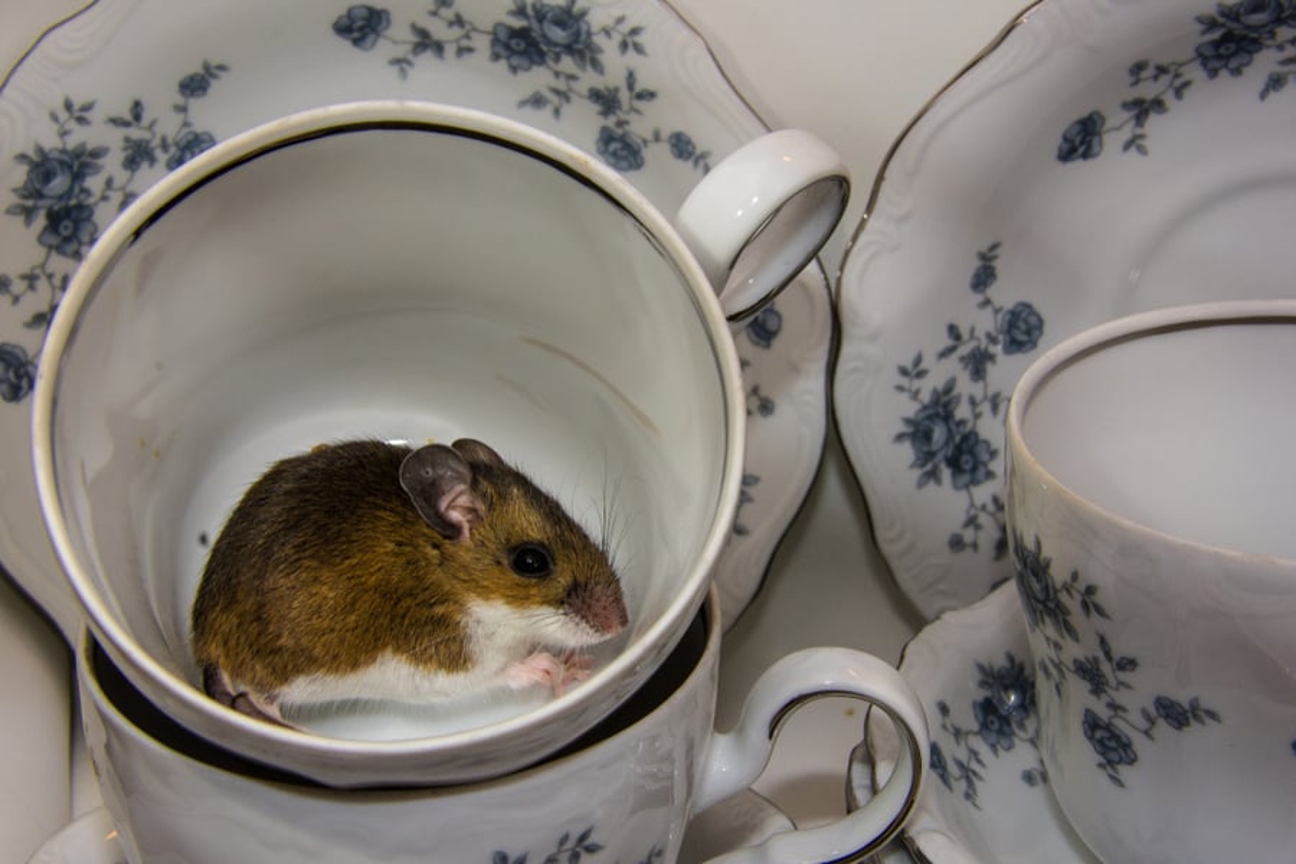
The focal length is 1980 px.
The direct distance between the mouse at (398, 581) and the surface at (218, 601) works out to 2.6 cm.
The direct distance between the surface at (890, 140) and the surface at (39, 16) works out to 13.0 cm.
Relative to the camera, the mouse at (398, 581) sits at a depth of 27.6 cm.
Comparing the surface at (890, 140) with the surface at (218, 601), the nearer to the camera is the surface at (218, 601).
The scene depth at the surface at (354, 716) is 27.3 cm.
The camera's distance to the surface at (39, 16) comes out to 29.6 cm.
